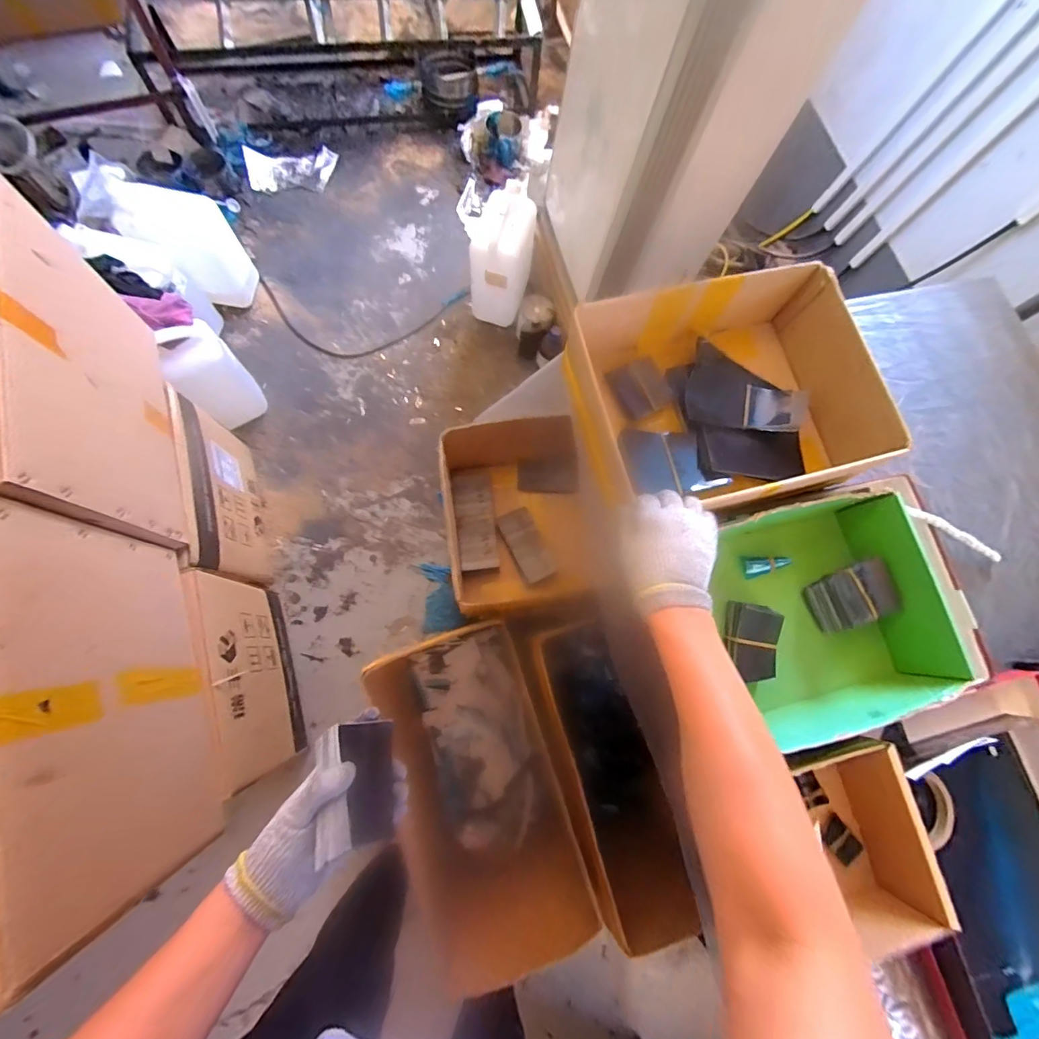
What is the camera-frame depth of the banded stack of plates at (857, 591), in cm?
56.4
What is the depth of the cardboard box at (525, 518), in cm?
89.2
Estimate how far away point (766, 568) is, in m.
0.57
